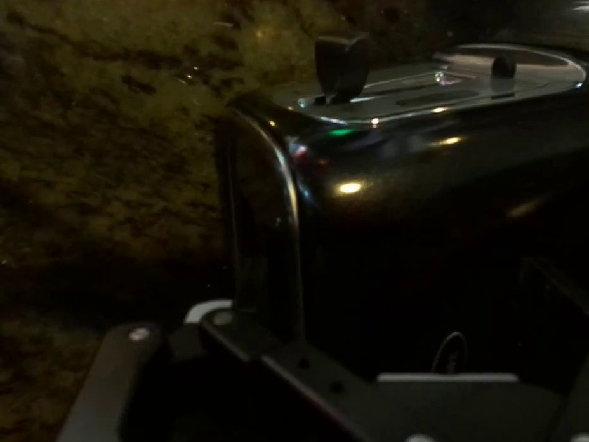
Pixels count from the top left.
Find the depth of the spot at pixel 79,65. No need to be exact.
In this image, the depth of the spot at pixel 79,65 is roughly 10 inches.
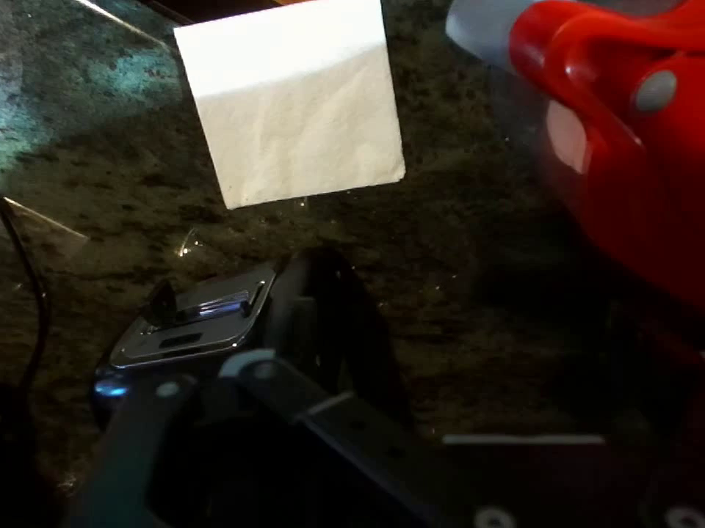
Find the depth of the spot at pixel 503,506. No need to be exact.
In this image, the depth of the spot at pixel 503,506 is roughly 3 inches.
